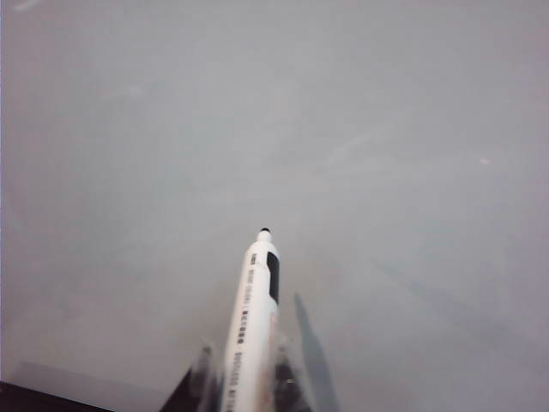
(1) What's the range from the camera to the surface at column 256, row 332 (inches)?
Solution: 4.4 in
